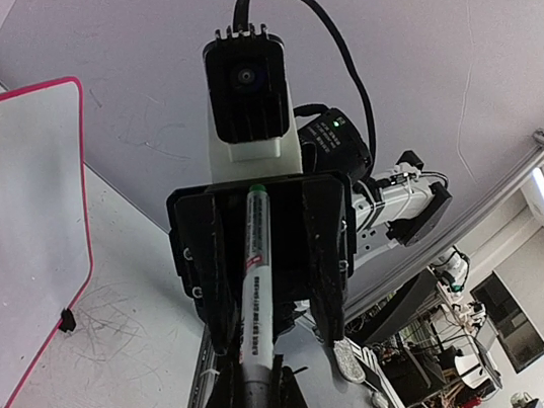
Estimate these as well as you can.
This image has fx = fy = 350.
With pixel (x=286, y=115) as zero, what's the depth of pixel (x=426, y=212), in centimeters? 28.0 cm
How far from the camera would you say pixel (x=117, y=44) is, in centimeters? 55.8 cm
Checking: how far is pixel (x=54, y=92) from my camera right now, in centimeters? 28.1 cm
